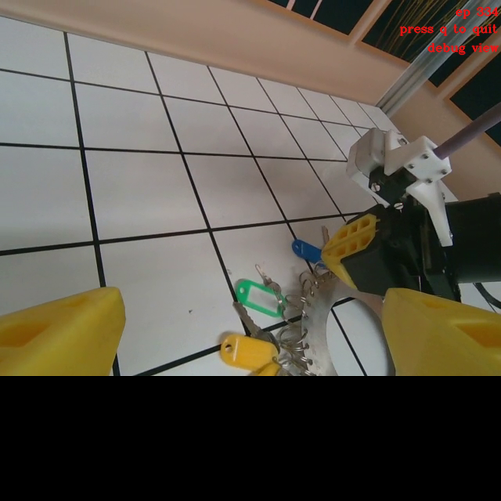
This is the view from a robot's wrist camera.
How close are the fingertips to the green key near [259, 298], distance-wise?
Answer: About 0.191 m
